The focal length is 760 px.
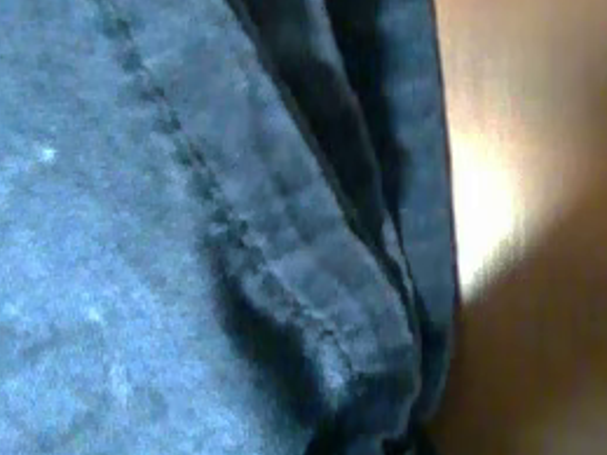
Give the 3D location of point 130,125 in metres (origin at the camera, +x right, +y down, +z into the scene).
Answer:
(-0.021, -0.013, 0.097)

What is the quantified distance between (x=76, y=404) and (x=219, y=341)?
27mm

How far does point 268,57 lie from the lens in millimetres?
89

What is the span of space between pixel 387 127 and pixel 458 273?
0.059 ft

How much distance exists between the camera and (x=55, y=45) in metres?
0.10

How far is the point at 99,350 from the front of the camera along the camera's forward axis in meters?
0.11

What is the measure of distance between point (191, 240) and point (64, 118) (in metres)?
0.02

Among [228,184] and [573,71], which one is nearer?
[573,71]

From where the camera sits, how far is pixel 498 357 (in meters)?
0.09

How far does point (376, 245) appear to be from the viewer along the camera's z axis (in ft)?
0.29

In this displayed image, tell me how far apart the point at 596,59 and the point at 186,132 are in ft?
0.16

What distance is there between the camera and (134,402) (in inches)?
4.22

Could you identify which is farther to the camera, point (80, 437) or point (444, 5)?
point (80, 437)

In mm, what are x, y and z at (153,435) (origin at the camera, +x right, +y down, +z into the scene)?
(-20, 29, 108)

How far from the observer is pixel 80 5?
96 mm

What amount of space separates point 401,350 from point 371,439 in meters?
0.01

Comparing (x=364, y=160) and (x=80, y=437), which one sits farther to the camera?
(x=80, y=437)

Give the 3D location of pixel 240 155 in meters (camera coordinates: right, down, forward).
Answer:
(-0.007, -0.009, 0.092)

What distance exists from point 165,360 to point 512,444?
1.82 inches

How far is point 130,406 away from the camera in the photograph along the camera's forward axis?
10.8cm

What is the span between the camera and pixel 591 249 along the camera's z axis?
7.6 cm
